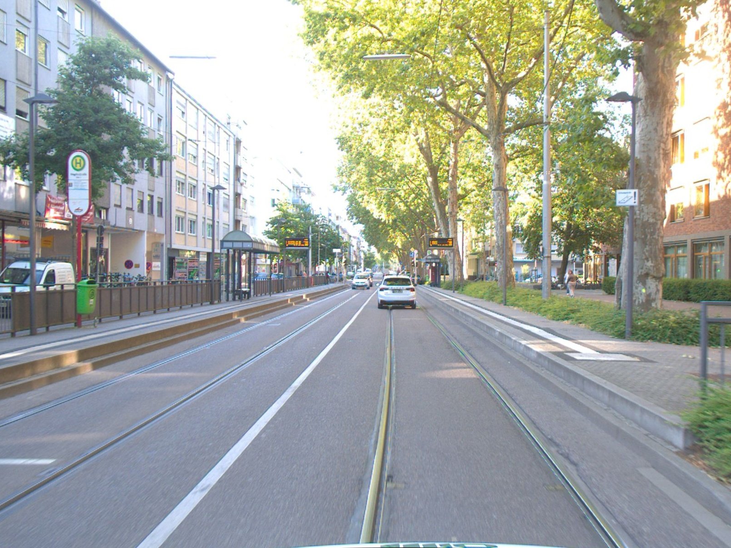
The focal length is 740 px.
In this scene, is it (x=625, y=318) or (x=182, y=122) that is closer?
(x=625, y=318)

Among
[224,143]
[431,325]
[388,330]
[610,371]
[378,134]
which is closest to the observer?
[610,371]

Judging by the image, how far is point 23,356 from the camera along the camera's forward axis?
10.8 meters

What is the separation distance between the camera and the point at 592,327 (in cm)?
1573

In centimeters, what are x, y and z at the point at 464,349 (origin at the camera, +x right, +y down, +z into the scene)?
(203, 148, 1508)

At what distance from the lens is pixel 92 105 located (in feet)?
94.0

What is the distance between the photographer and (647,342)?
13104 mm

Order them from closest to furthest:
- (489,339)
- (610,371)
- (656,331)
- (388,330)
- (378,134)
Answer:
(610,371) < (656,331) < (489,339) < (388,330) < (378,134)

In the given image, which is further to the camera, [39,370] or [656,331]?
[656,331]

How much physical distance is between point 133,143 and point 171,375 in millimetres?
19939

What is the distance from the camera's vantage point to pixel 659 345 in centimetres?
1252

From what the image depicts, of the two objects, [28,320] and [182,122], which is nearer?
[28,320]

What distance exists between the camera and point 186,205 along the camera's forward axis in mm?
59042

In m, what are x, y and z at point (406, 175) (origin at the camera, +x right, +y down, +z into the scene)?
(4.43, -10.06, 78.48)

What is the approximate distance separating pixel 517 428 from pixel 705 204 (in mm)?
34797

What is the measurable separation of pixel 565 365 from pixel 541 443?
3.21 meters

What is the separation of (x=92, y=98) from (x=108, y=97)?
72cm

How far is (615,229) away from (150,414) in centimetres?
5981

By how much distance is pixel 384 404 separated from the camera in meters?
8.56

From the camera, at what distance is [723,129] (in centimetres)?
3565

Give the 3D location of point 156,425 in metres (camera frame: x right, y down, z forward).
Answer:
(-2.07, 1.44, 7.44)

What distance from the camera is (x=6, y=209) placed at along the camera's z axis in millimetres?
32117

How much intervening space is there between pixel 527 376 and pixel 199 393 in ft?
15.4
